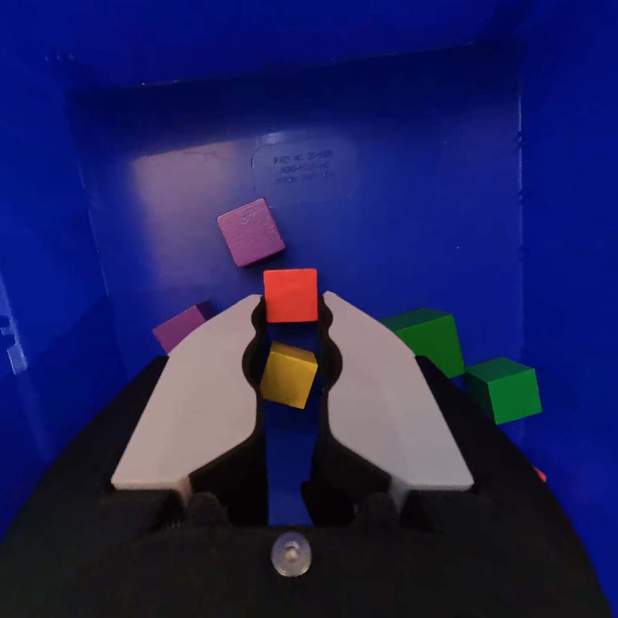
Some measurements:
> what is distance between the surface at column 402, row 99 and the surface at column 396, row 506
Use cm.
15 centimetres
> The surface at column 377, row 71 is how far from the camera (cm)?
14 centimetres
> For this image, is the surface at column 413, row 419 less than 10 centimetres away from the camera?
yes
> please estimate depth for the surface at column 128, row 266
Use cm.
14 centimetres
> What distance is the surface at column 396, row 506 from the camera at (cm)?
6 centimetres
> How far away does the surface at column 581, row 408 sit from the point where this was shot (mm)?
135 millimetres
